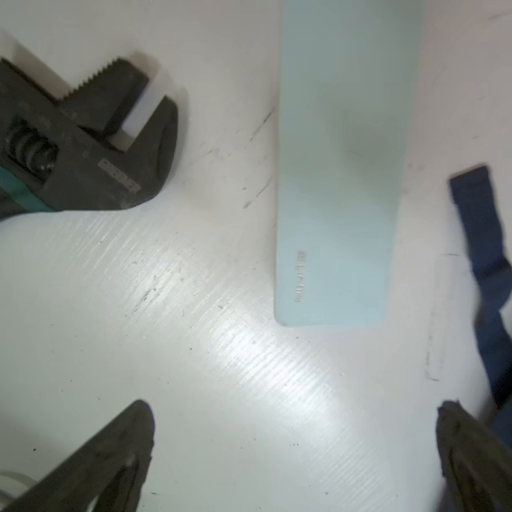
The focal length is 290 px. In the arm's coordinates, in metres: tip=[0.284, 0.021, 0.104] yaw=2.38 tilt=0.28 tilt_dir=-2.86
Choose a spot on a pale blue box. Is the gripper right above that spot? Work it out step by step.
Pale blue box: at (340, 177)
Going straight down, the gripper lands at: (275, 324)
Error right in the image ~ 0.036 m
Error up in the image ~ 0.076 m
Image right, in the arm's axes = (cos(yaw), sin(yaw)) = (cos(2.38), sin(2.38)) = (-0.724, 0.690)
Image up, in the arm's axes = (-sin(yaw), cos(yaw)) = (-0.690, -0.724)
Move = error right * image right + error up * image up = 0.036 * (-0.724, 0.690) + 0.076 * (-0.690, -0.724) = (-0.079, -0.030) m
New position = tip + move = (0.284, 0.021) + (-0.079, -0.030) = (0.205, -0.009) m
Distance to move = sqrt((-0.079)**2 + (-0.030)**2) = 0.085 m
Lined up (within 0.02 m)? 0.085 >= 0.02, so no
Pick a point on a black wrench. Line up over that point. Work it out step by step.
Black wrench: at (65, 146)
Going straight down, the gripper lands at: (275, 324)
Error right in the image ~ -0.101 m
Error up in the image ~ 0.089 m
Image right, in the arm's axes = (cos(yaw), sin(yaw)) = (cos(2.38), sin(2.38)) = (-0.724, 0.690)
Image up, in the arm's axes = (-sin(yaw), cos(yaw)) = (-0.690, -0.724)
Move = error right * image right + error up * image up = -0.101 * (-0.724, 0.690) + 0.089 * (-0.690, -0.724) = (0.012, -0.134) m
New position = tip + move = (0.284, 0.021) + (0.012, -0.134) = (0.296, -0.113) m
Distance to move = sqrt(0.012**2 + (-0.134)**2) = 0.135 m
Already lined up (within 0.02 m)? 0.135 >= 0.02, so no
